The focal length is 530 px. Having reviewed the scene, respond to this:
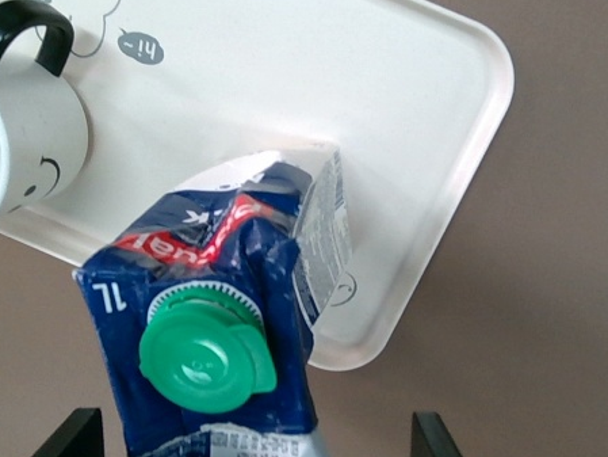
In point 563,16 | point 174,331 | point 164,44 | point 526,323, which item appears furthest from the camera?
point 526,323

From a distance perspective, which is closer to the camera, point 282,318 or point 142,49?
point 282,318

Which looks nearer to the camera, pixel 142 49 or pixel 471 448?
pixel 142 49

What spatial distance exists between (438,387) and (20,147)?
281 millimetres

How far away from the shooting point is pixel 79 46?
12.04 inches

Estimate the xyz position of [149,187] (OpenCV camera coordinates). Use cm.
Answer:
(-9.6, -2.5, 32.5)

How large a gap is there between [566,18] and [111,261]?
0.863 ft

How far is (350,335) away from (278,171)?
174mm

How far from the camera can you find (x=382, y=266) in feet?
1.05

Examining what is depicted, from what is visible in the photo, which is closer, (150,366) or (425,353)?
(150,366)

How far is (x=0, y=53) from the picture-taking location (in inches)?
9.45

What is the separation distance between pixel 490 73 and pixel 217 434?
23.5cm

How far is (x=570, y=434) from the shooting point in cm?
34.2

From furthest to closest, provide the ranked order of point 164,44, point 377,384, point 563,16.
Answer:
point 377,384 > point 164,44 > point 563,16

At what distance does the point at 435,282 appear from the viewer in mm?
323

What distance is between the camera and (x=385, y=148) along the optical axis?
0.993 ft

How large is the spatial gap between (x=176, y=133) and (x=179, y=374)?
0.21 metres

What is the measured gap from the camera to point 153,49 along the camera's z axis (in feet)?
0.99

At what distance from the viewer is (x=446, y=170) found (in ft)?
0.99

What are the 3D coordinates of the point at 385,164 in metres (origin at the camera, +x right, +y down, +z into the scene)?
(0.047, -0.037, 0.305)

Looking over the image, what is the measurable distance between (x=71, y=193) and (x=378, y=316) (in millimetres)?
211

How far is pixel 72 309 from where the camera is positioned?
1.167 ft

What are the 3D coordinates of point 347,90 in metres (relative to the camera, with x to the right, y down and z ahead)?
(0.024, -0.078, 0.296)
